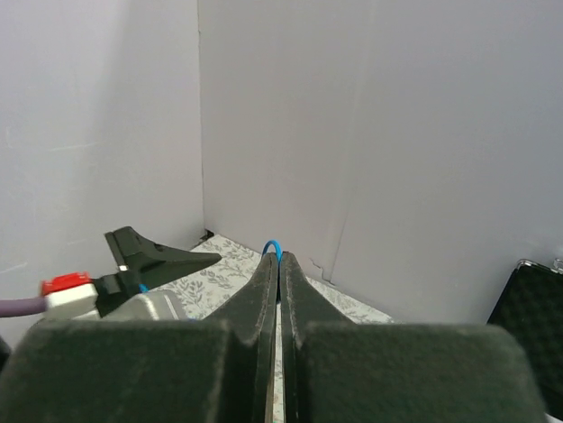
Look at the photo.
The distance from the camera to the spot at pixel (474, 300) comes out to 68.7 cm.
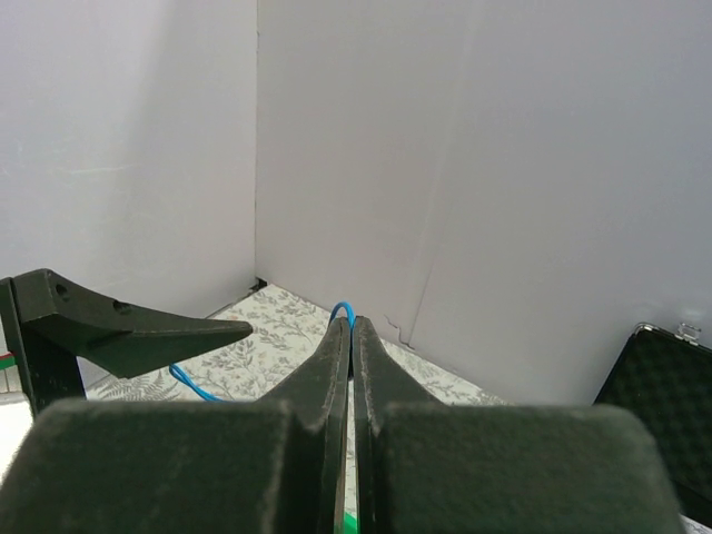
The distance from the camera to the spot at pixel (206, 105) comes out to 73.7 cm.
